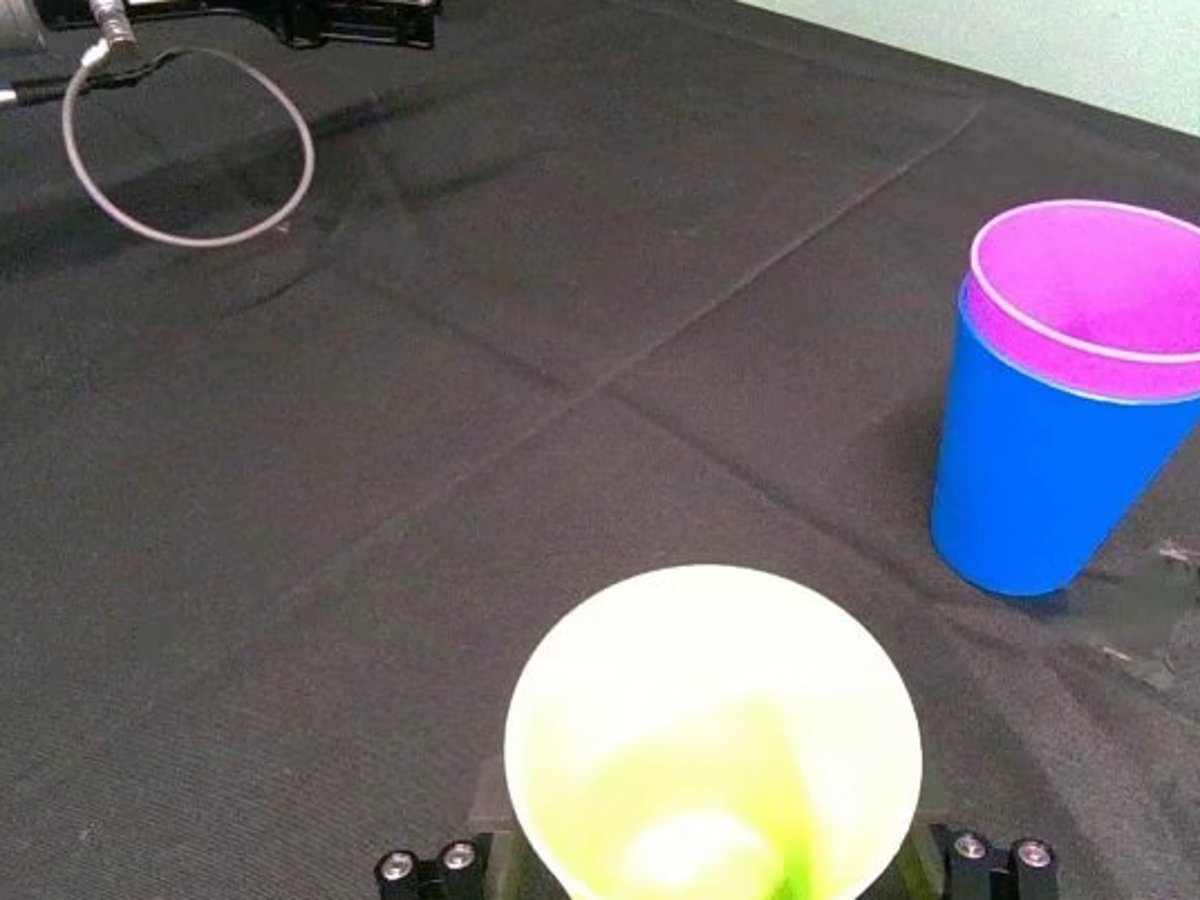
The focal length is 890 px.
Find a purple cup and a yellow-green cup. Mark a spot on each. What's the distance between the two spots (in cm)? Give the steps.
Purple cup: at (1116, 301), depth ≈ 22.9 cm
Yellow-green cup: at (713, 728), depth ≈ 17.4 cm
Offset across the image ≈ 14.6 cm
Depth offset = 22.9 - 17.4 = 5.5 cm
Straight-line distance = sqrt(offset across the image^2 + depth offset^2) = sqrt(14.6^2 + 5.5^2) = 15.6 cm
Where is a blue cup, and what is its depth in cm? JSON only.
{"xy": [1046, 460], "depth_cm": 20.7}
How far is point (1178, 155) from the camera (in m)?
0.43
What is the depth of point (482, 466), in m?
0.29
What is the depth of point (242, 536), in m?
0.28
